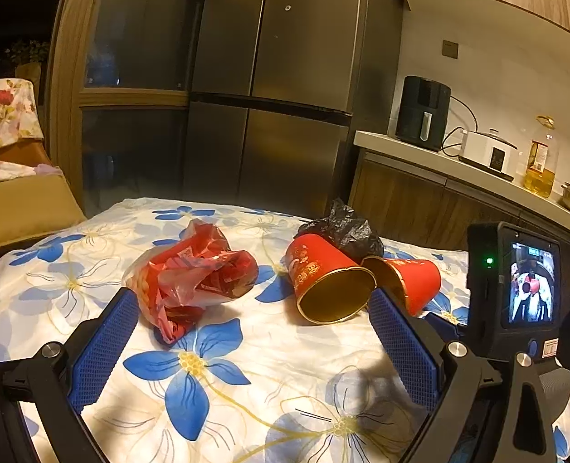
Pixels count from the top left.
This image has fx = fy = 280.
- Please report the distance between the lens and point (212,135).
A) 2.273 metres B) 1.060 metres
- B) 1.060 metres
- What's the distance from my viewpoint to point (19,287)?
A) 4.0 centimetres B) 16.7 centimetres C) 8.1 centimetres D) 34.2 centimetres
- B) 16.7 centimetres
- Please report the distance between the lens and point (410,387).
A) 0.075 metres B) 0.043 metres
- A) 0.075 metres
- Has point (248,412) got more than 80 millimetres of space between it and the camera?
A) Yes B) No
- A) Yes
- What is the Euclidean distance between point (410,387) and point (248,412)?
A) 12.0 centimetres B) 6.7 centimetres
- A) 12.0 centimetres
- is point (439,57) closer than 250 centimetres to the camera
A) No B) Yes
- B) Yes
